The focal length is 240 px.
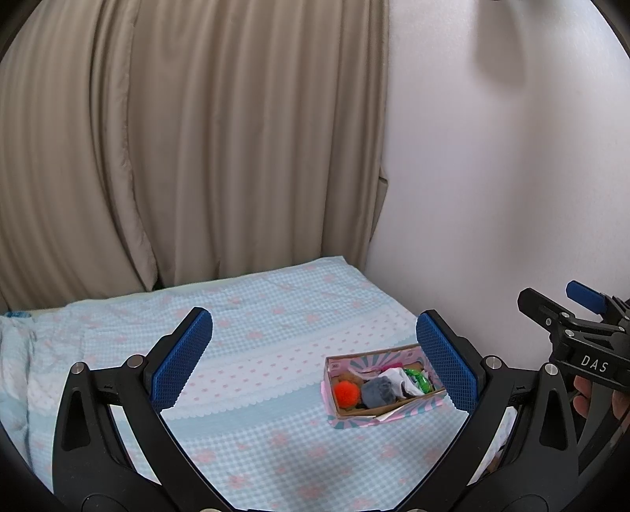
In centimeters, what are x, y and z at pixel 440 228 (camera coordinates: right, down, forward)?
(47.7, -6.2, 83.6)

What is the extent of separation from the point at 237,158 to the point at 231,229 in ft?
0.93

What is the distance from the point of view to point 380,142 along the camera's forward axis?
3.367 feet

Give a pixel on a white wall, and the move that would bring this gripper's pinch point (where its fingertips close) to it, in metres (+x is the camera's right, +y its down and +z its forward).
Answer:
[492, 177], offset (0.559, -0.244, 0.461)

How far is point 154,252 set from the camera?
2.815 feet

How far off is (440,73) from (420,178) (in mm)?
437

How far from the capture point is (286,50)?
677 mm

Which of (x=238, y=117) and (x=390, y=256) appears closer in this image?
(x=238, y=117)

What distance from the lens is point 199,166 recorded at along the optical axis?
79.2 centimetres

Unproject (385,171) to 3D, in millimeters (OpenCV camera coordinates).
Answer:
(327, -340, 1059)

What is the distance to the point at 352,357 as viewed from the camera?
1.957 ft

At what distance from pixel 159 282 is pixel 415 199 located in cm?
116.3

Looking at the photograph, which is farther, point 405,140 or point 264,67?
point 405,140

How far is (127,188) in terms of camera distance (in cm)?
66.1

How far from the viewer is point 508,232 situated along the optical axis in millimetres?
574

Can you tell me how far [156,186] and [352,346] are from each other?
0.92 meters

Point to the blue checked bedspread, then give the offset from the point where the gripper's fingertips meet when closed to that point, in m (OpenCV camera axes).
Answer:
(256, 374), offset (-0.170, 0.345, 0.492)

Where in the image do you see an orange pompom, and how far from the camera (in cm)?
(347,393), 52.6 cm

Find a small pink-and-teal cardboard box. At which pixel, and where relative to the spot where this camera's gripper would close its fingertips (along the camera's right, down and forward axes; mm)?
(410, 410), offset (245, 391, 351)

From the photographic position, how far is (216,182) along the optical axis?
875 millimetres

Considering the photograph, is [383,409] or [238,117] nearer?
[383,409]
